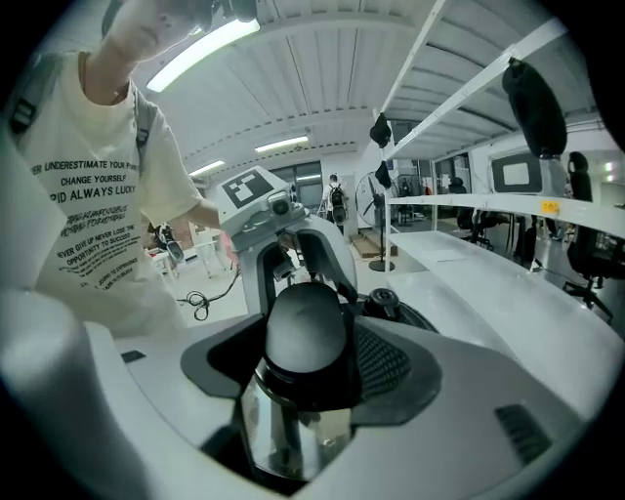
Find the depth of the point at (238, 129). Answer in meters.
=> ~2.47 m
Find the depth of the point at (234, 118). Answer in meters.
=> ~2.07 m
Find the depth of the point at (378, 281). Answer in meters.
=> ~1.84 m
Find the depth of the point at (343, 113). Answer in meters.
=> ~2.34 m
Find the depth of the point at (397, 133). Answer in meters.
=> ~3.80 m
